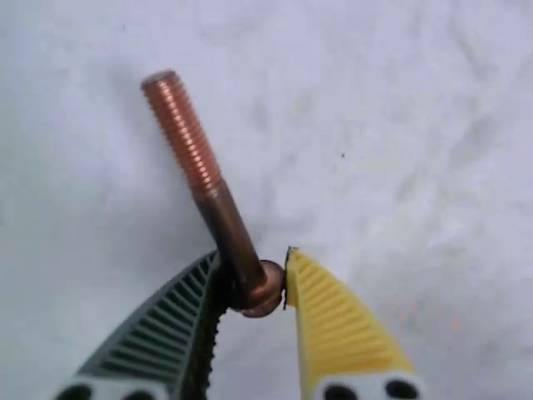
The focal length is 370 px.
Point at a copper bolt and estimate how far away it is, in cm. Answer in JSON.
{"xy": [260, 278], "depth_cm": 11.8}
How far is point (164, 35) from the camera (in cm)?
11.5
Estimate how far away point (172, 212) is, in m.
0.143
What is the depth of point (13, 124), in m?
0.128
